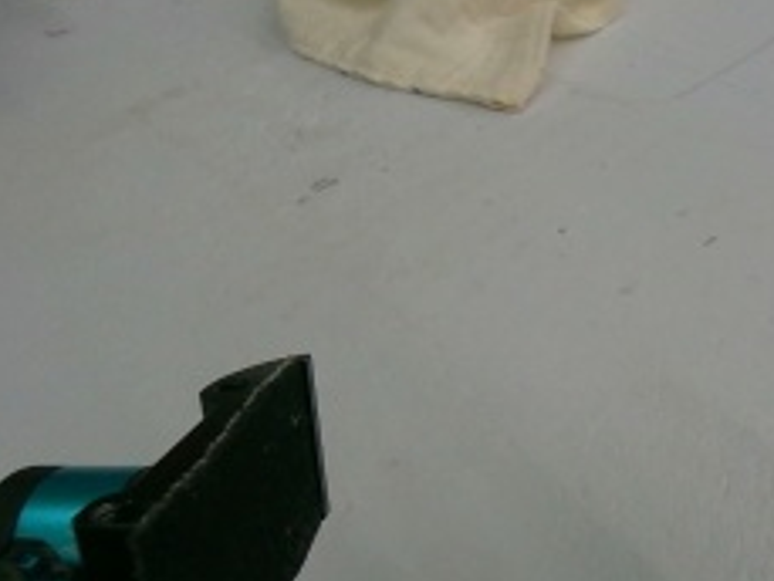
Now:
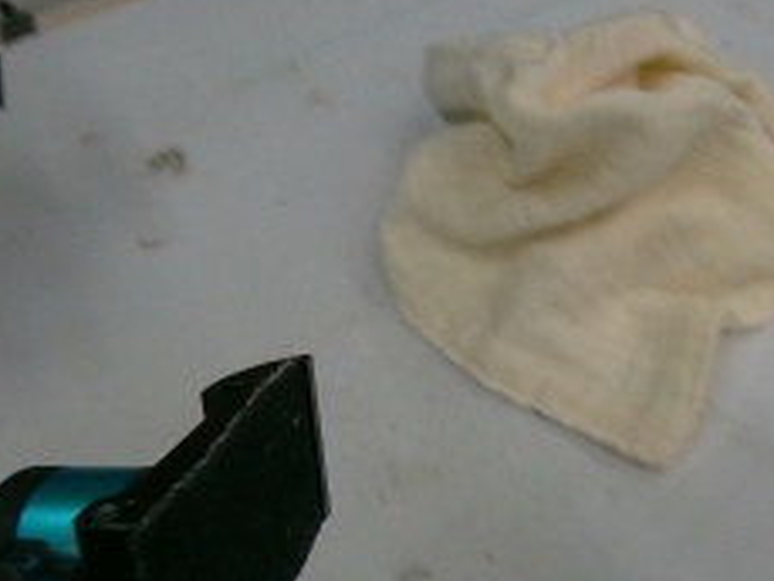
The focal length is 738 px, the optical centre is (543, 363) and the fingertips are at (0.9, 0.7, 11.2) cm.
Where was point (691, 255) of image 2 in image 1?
out of view
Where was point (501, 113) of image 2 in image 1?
out of view
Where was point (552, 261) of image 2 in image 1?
out of view
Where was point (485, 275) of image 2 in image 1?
[363, 18]
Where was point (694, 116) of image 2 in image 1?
out of view
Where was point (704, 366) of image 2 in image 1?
[543, 39]
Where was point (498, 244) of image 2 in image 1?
out of view
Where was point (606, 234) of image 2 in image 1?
out of view
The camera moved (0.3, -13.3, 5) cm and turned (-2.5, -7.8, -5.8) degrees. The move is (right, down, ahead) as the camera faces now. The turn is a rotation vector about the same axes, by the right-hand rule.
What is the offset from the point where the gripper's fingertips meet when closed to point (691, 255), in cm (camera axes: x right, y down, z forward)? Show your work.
In image 1: out of view, so can't triangulate
Estimated depth ≈ 24.5 cm
Right of the camera = (x - centre x) × depth / focal length = (691 - 543) × 24.5 / 738 = 4.9 cm
Down from the camera = (y - centre y) × depth / focal length = (255 - 363) × 24.5 / 738 = -3.6 cm
From the fingertips = (right, down, depth) - fingertips = (4.9, -3.6, 24.5) - (0.9, 0.7, 11.2) = (4.0, -4.3, 13.3) cm
Between the fingers? no
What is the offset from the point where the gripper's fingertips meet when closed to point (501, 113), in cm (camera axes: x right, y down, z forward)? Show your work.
In image 1: out of view, so can't triangulate
Estimated depth ≈ 23.1 cm
Right of the camera = (x - centre x) × depth / focal length = (501 - 543) × 23.1 / 738 = -1.3 cm
Down from the camera = (y - centre y) × depth / focal length = (113 - 363) × 23.1 / 738 = -7.8 cm
From the fingertips = (right, down, depth) - fingertips = (-1.3, -7.8, 23.1) - (0.9, 0.7, 11.2) = (-2.2, -8.5, 11.9) cm
Between the fingers? no
